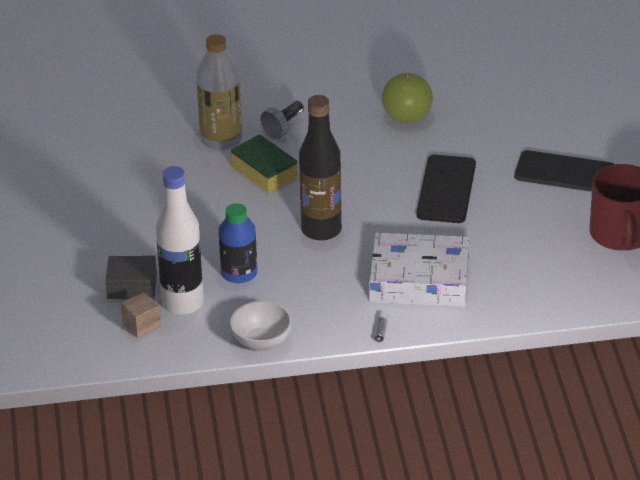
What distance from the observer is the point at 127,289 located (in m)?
3.463

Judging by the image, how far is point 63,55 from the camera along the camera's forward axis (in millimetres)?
3939

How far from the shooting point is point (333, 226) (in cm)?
355.9

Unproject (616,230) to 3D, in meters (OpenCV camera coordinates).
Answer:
(0.427, -0.014, 3.516)

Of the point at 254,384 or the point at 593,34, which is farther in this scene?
the point at 254,384

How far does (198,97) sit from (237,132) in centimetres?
8.4

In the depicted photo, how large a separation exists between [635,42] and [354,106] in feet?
1.585

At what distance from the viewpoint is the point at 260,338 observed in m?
3.400

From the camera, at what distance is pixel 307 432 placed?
168.35 inches

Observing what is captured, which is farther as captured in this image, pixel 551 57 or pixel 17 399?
pixel 551 57

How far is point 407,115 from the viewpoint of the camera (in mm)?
3745

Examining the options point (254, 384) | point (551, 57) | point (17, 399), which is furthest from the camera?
point (254, 384)

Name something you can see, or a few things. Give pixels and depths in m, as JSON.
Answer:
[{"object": "bottle", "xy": [320, 175], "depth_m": 3.491}]

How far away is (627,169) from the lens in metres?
3.553

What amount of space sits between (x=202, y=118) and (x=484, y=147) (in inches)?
17.05

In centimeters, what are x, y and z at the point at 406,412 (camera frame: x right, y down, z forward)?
(15.3, 30.5, 431.0)

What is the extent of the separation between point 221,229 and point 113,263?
0.539 feet

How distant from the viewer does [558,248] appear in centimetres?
354.4
